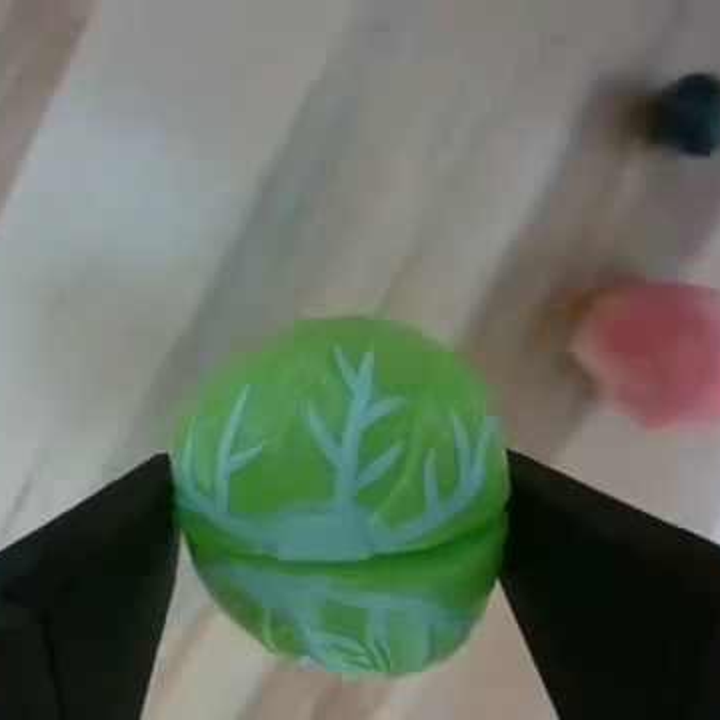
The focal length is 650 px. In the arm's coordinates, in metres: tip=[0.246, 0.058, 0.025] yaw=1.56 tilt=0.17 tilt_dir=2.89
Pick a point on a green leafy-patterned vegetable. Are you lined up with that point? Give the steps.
Green leafy-patterned vegetable: pixel (341, 503)
Going straight down, the gripper lands at: (327, 478)
Offset right in the picture ≈ -0.001 m
Offset up in the picture ≈ 0.005 m, ignoring height (the point only appears below the landing spot because of the viewpoint)
Picture right, in the arm's axes = (cos(yaw), sin(yaw)) = (cos(1.56), sin(1.56)) = (0.011, 1.000)
Picture up, in the arm's axes = (-sin(yaw), cos(yaw)) = (-1.000, 0.011)
Move = offset right × picture right + offset up × picture up = -0.001 × (0.011, 1.000) + 0.005 × (-1.000, 0.011) = (-0.005, -0.001) m
Goal = tip + move = (0.246, 0.058) + (-0.005, -0.001) = (0.241, 0.057) m
Distance to move = √((-0.005)² + (-0.001)²) = 0.005 m
Lined up (within 0.02 m)? 0.005 < 0.02, so yes
